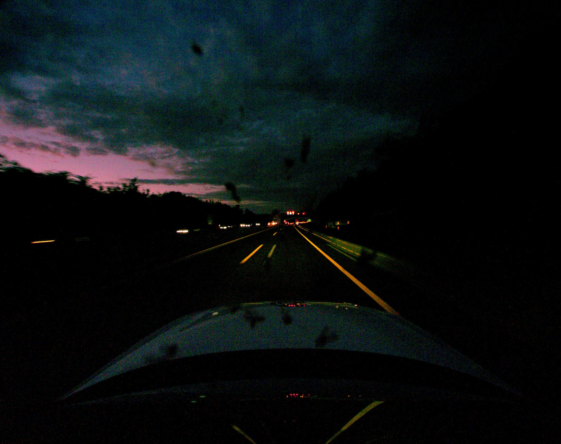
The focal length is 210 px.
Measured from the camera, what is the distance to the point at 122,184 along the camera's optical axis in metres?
59.2

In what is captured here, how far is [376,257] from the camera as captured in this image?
681cm

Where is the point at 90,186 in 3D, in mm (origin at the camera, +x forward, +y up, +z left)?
(42699, 6924, 39480)

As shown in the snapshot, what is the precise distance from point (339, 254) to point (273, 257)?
3021 millimetres

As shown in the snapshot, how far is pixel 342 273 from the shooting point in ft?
21.1

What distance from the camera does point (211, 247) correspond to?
13144 mm

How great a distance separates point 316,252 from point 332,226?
27227 millimetres

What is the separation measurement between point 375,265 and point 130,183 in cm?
7455

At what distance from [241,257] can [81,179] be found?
54522 millimetres

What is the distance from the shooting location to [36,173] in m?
40.1

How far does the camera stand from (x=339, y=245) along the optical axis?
11506 mm

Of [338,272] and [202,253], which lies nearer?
[338,272]

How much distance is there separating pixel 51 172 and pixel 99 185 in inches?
334

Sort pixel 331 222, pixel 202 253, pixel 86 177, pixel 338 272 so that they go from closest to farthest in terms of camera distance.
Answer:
1. pixel 338 272
2. pixel 202 253
3. pixel 331 222
4. pixel 86 177

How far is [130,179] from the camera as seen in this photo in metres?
62.7

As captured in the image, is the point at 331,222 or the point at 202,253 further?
the point at 331,222

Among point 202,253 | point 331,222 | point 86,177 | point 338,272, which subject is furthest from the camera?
point 86,177

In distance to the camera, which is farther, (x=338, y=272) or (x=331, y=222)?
(x=331, y=222)

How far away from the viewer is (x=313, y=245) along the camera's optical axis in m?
13.7

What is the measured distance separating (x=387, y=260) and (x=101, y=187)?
66.2 meters

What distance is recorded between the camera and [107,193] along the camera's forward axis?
165 feet

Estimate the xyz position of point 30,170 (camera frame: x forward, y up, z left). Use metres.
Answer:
(40.62, 9.52, 49.16)

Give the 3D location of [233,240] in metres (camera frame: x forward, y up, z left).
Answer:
(18.26, -1.66, 4.40)
